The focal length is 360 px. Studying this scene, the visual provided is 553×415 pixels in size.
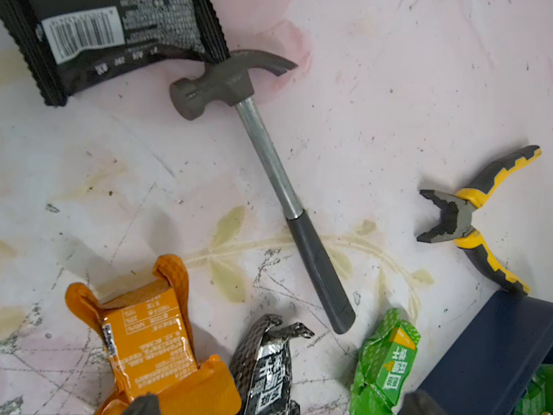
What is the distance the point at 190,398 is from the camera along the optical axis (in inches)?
6.72

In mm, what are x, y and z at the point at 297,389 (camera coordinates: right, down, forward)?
(13, 106, 225)

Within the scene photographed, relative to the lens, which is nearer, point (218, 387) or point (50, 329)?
point (50, 329)

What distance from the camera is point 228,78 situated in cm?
17.3

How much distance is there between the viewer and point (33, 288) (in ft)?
0.494

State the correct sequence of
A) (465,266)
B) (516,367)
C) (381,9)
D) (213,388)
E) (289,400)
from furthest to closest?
(465,266), (516,367), (381,9), (289,400), (213,388)

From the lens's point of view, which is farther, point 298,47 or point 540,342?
point 540,342

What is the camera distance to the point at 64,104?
0.465 ft

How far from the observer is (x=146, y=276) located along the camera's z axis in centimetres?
17.4

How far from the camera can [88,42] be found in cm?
13.8

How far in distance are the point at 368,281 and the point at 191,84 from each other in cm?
16.7

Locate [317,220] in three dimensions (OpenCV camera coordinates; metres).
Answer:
(0.026, 0.008, 0.226)

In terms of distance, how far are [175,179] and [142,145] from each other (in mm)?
21

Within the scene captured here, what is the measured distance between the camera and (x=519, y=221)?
14.09 inches

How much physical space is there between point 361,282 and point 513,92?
0.241 m

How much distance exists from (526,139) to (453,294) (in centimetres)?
17.2

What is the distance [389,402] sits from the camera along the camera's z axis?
0.241 metres
